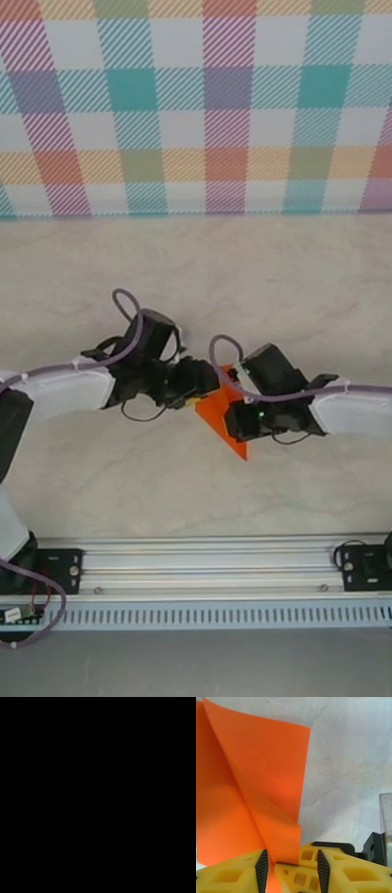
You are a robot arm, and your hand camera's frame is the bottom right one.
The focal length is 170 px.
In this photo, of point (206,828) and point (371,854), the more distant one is point (371,854).
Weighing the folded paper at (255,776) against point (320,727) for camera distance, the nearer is the folded paper at (255,776).
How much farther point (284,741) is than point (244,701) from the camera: 3.1 centimeters.
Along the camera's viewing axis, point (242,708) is 10.8 centimeters out.
